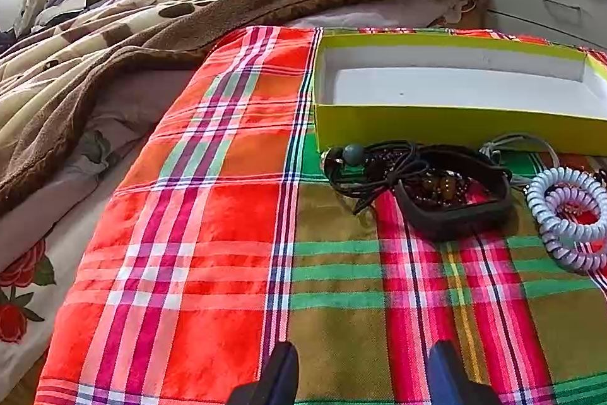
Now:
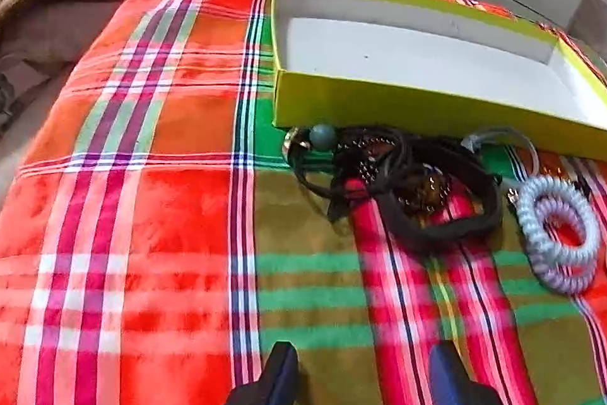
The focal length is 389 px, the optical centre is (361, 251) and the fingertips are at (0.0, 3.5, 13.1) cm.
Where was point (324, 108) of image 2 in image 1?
[355, 131]
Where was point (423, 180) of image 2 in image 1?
[440, 181]
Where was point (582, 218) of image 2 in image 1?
[598, 202]
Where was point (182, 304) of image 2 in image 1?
[232, 276]
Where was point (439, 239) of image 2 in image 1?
[449, 225]
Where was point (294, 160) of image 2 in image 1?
[330, 173]
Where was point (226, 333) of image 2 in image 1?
[264, 295]
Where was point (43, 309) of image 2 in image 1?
[125, 280]
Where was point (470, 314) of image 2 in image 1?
[478, 286]
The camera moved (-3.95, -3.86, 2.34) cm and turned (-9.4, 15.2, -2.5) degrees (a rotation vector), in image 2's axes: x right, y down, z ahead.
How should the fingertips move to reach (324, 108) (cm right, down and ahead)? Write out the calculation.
Same point in image 1: (355, 131)
Lens distortion: small
With the camera's turn undone = (355, 131) rotated by (9.4, -15.2, 2.5) degrees = (252, 47)
Shift in x = 252 - 324 = -72 px
Pixels from centre = 252 - 361 = -109 px
Depth = (focal length * move right - pixels from centre * move ahead) / shift = (389 * (-3.95) - (-109) * 2.34) / (-72) = (-1536.55 - (-255.06)) / (-72) = -1281.49 / (-72) = 17.8 cm
Right of the camera ~ -1.8 cm
Down from the camera ~ -6.9 cm
From the fingertips = (right, down, depth) - fingertips = (-1.8, -6.9, 17.8) - (0.0, 3.5, 13.1) = (-1.8, -10.4, 4.7) cm
Between the fingers? no
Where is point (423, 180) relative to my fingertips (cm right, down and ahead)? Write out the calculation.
Same point in image 1: (440, 181)
Lens distortion: small
With the camera's turn undone = (440, 181) rotated by (9.4, -15.2, 2.5) degrees = (341, 116)
Shift in x = 341 - 423 = -82 px
Pixels from centre = 341 - 361 = -20 px
Depth = (focal length * move right - pixels from centre * move ahead) / shift = (389 * (-3.95) - (-20) * 2.34) / (-82) = (-1536.55 - (-46.8)) / (-82) = -1489.75 / (-82) = 18.2 cm
Right of the camera = (x - centre x) * depth / focal length = (423 - 361) * 18.2 / 389 = 2.9 cm
Down from the camera = (y - centre y) * depth / focal length = (180 - 251) * 18.2 / 389 = -3.3 cm
From the fingertips = (right, down, depth) - fingertips = (2.9, -3.3, 18.2) - (0.0, 3.5, 13.1) = (2.9, -6.8, 5.1) cm
Between the fingers? no
